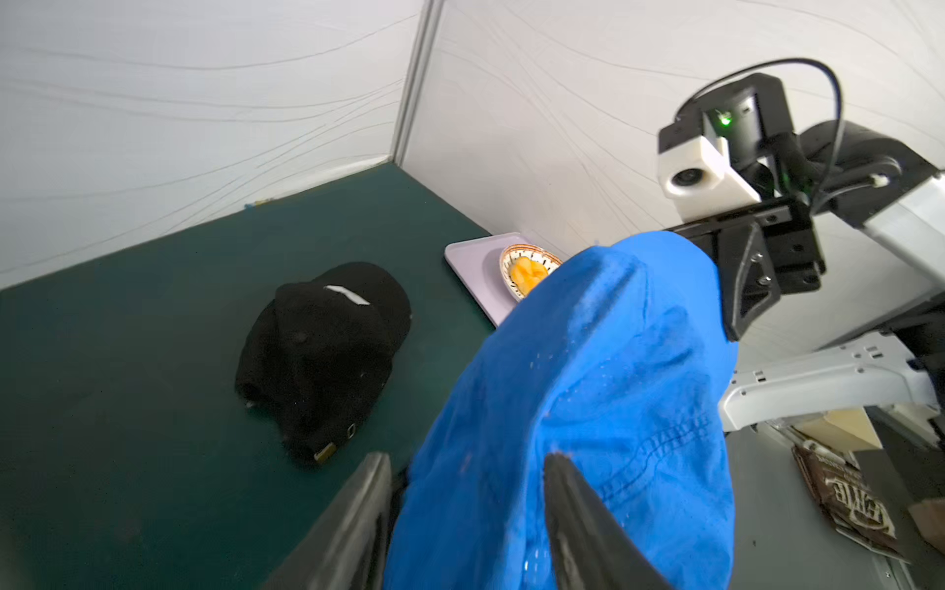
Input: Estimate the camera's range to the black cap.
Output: Estimated at 37.3 cm.
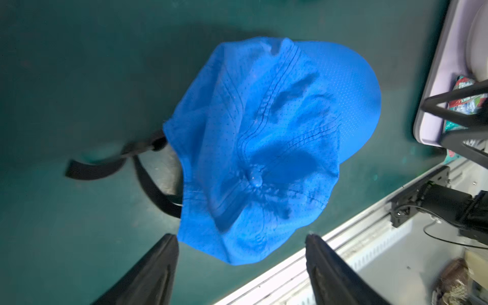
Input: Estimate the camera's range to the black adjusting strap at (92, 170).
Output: Estimated at 15.4 cm.
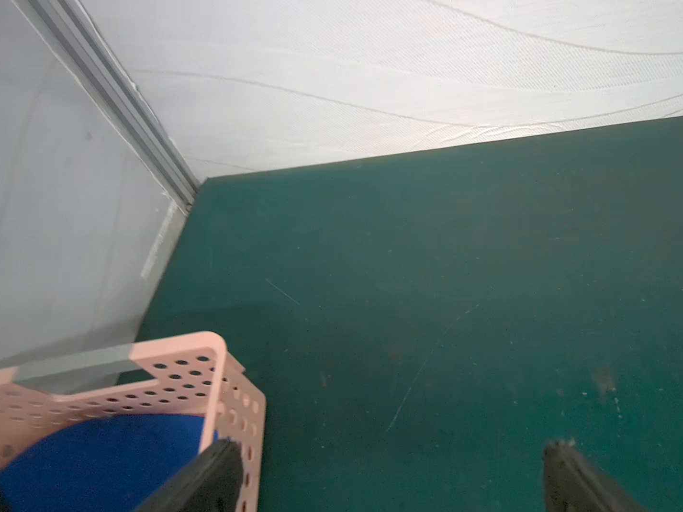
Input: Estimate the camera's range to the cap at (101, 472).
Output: Estimated at 22.7 cm.
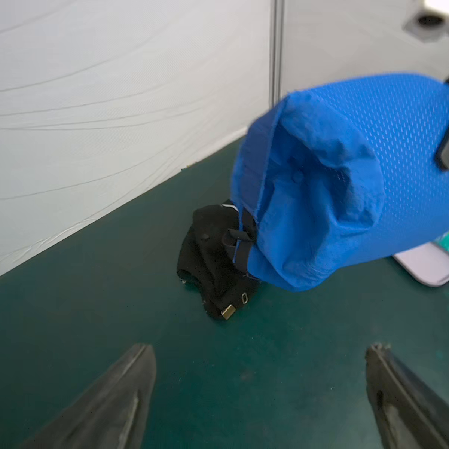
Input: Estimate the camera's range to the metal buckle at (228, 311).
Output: Estimated at 40.2 cm.
